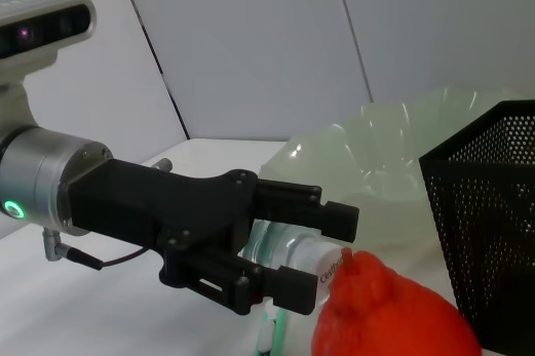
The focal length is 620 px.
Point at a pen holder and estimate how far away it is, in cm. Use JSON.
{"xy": [479, 173], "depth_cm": 27.8}
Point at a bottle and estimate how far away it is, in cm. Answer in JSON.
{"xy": [275, 244], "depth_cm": 43.2}
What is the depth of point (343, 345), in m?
0.300
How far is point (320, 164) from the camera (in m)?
0.569
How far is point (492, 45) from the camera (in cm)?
50.6
